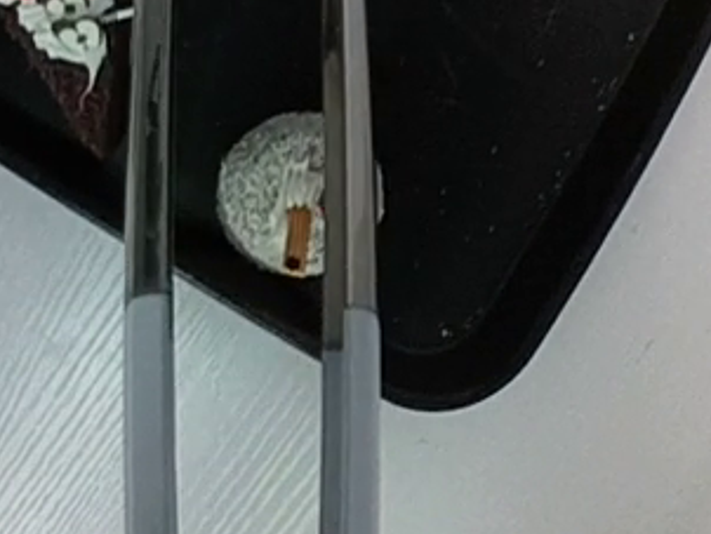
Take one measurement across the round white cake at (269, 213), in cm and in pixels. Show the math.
Physical span ≈ 5.0 cm
Endpoints: (269, 118), (269, 271)
Span in pixels = 271 - 118 = 153 px
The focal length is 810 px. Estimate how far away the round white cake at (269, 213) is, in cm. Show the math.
Distance from the camera = focal length × physical span / span in pixels = 810 × 5.0 / 153 = 26.5 cm
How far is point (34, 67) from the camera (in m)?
0.271
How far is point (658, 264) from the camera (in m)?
0.288
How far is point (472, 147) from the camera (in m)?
0.281
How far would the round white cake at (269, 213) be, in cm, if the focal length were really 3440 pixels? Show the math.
Distance from the camera = focal length × physical span / span in pixels = 3440 × 5.0 / 153 = 112.4 cm
